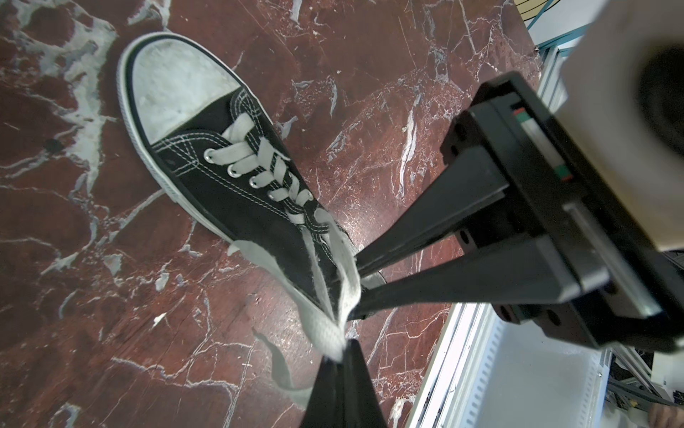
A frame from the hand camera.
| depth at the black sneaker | 16.4cm |
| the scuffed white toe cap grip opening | 5.6cm |
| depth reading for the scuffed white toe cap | 15.3cm |
